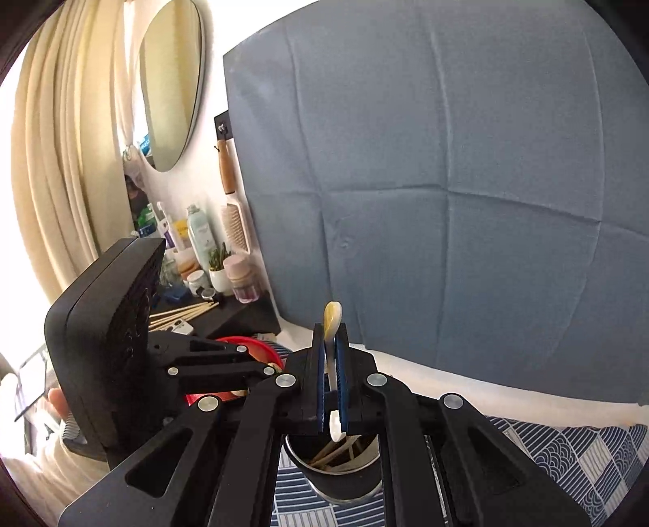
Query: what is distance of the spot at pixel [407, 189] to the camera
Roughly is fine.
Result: 284 millimeters
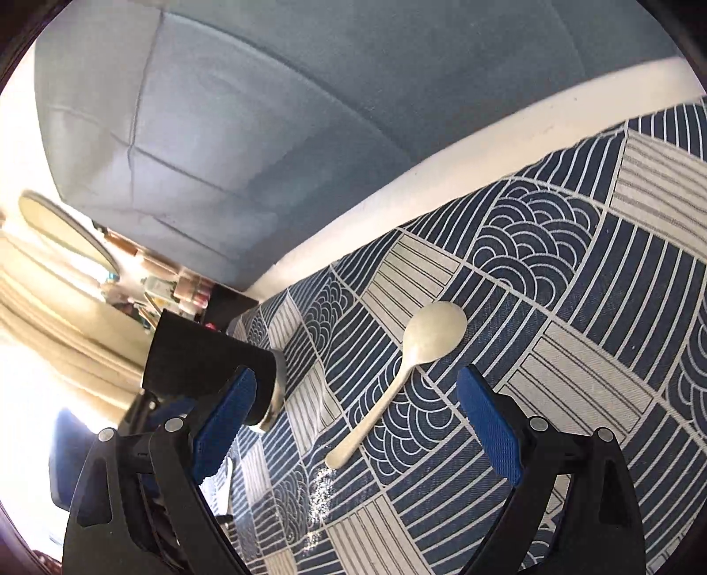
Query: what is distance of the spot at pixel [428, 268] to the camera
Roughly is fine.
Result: 187 millimeters
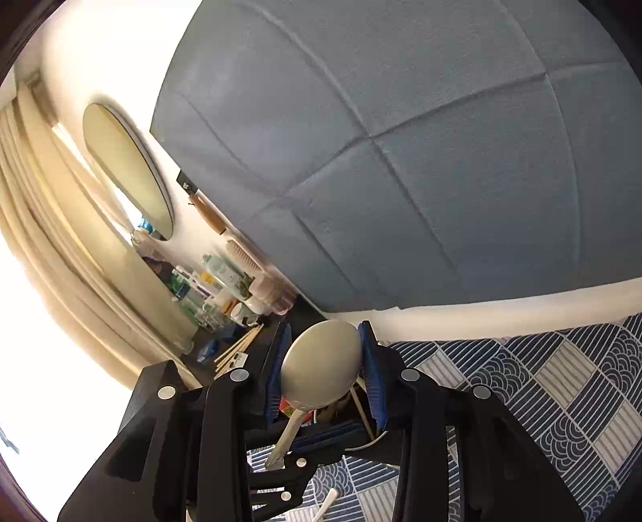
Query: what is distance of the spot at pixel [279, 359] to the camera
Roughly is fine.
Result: 96 millimeters
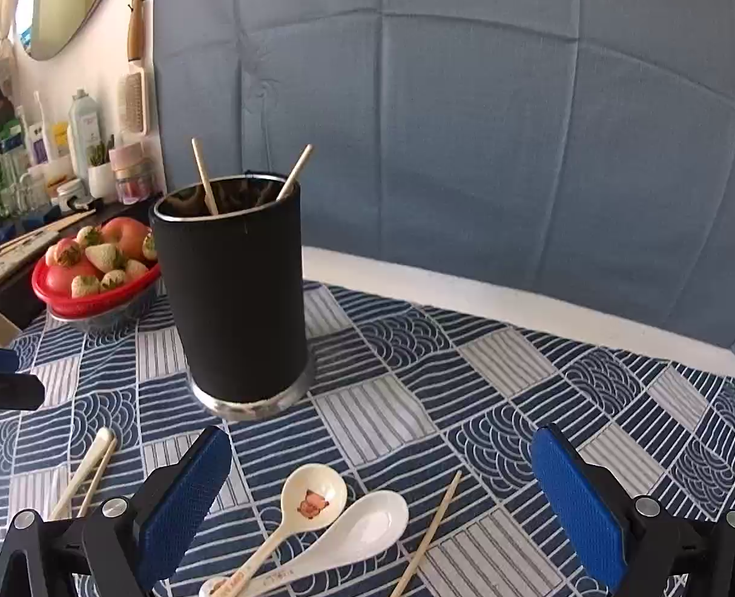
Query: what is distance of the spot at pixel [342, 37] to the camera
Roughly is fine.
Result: 344 millimeters
